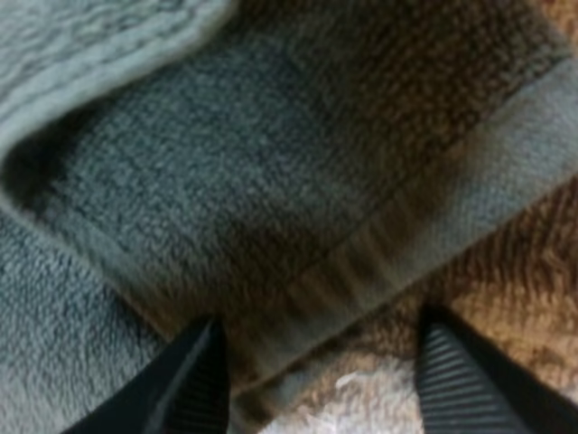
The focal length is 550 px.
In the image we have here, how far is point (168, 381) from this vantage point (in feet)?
0.32

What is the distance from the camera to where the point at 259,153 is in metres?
0.12

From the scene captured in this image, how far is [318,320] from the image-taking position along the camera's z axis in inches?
4.90

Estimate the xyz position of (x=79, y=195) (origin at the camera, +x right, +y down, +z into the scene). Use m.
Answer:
(-0.049, -0.007, 0.125)

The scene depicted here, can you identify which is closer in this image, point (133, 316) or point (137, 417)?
point (137, 417)

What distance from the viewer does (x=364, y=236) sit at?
11.7 centimetres

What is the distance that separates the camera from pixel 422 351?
0.402ft

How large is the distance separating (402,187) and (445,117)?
1.6 cm

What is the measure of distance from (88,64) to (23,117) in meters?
0.02

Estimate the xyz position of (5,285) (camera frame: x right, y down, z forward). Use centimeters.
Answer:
(-7.0, 1.4, 13.4)

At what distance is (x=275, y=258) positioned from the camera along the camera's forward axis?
12.1 centimetres

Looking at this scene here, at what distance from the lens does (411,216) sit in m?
0.12

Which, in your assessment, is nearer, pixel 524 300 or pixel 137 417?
pixel 137 417

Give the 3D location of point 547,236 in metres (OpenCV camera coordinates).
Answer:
(0.052, 0.002, 0.115)

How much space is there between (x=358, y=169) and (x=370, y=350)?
43 mm

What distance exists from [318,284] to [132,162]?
0.160 ft

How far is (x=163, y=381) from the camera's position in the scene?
0.10 metres

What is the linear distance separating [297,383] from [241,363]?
15 mm

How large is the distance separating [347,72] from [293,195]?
2.7 cm

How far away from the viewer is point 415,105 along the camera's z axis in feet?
0.36
